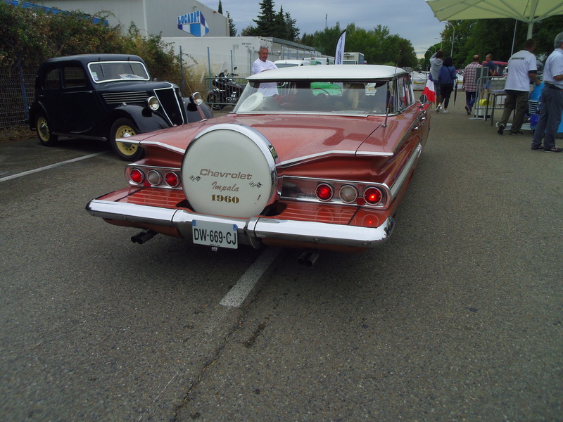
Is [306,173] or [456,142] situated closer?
[306,173]

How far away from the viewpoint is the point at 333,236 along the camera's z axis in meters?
2.64

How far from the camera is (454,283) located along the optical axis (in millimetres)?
3209

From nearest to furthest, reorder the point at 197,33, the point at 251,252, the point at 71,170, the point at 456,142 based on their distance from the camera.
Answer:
the point at 251,252 < the point at 71,170 < the point at 456,142 < the point at 197,33

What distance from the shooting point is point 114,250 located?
3832mm

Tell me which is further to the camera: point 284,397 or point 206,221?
point 206,221

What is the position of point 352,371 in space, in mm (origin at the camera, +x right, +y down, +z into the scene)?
(380, 864, 2309)

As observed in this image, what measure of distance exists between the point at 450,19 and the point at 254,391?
44.5 ft

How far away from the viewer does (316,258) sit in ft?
9.53

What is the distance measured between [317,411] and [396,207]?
1697mm

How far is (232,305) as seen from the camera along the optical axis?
9.65ft

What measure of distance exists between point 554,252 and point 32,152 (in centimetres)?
877

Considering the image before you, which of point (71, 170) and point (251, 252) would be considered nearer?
point (251, 252)

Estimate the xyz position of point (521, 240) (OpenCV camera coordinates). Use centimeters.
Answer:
(222, 27, 398)

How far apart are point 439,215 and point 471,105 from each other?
1066cm

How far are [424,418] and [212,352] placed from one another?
1169 millimetres

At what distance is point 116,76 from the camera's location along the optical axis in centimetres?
853

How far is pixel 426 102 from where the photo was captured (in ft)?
21.0

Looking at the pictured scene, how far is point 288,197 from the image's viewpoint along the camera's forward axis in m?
3.04

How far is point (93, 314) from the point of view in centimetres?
283

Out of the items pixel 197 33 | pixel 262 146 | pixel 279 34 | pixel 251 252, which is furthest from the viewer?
pixel 279 34

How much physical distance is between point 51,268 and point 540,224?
459 cm

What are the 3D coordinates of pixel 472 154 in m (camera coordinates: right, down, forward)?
(3.51, -1.04, 7.90)
